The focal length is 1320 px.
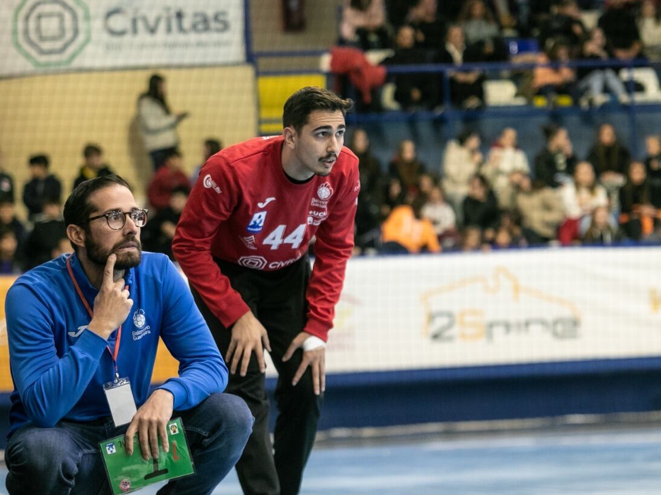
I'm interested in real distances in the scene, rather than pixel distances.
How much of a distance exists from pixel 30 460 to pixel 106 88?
37.6ft

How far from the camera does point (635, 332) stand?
1195cm

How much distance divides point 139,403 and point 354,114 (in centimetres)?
1105

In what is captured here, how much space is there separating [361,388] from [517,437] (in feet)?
5.40

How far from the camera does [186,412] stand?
4625 mm

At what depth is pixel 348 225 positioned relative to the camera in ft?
19.4

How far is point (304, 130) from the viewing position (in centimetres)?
531

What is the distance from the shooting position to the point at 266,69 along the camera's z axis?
21.9 metres

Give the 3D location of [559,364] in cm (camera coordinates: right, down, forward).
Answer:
(207, 105, 1184)

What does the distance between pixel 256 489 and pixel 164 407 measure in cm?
121

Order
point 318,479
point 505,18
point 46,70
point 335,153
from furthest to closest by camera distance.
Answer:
1. point 505,18
2. point 46,70
3. point 318,479
4. point 335,153

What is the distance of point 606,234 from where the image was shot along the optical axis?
13.0 meters

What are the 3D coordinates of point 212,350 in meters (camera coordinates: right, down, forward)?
(-0.42, 0.37, 4.75)

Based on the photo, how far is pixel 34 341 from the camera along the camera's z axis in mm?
4422

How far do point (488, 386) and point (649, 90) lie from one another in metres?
6.71

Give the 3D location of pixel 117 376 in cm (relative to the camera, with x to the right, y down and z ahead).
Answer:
(-75, 45, 463)

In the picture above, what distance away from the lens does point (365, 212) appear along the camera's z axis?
13.7 metres

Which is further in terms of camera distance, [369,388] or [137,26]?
[137,26]

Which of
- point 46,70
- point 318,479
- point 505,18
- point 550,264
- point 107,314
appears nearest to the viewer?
point 107,314

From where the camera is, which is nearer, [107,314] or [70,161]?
[107,314]

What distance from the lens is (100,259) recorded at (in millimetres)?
4523

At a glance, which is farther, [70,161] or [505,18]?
[505,18]

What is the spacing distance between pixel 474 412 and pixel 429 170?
4.54 m
